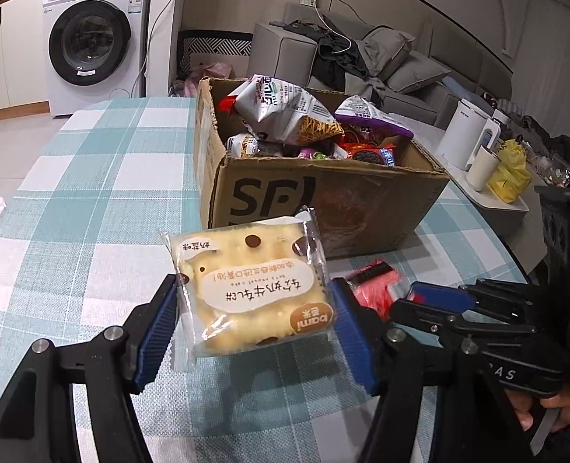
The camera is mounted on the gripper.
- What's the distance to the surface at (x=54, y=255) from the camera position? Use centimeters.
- 16.8 cm.
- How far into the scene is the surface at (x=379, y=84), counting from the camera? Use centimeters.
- 130.7 cm.
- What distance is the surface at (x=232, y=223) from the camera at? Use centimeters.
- 17.4 cm.
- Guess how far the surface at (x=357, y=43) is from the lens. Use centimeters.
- 121.9 cm.
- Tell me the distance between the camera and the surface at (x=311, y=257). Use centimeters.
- 13.3 cm.
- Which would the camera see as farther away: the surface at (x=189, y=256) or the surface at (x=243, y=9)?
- The surface at (x=243, y=9).
